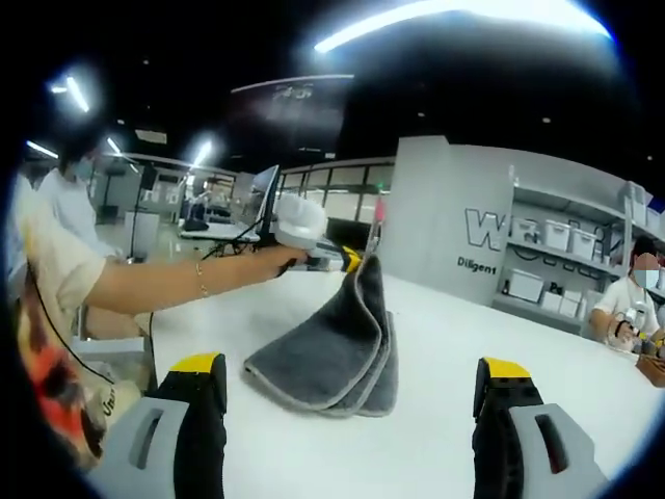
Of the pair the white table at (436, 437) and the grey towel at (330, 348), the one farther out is the grey towel.
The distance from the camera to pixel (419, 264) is 2764 mm.
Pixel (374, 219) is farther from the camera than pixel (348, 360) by 2589 mm.
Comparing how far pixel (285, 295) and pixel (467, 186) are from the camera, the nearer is pixel (285, 295).
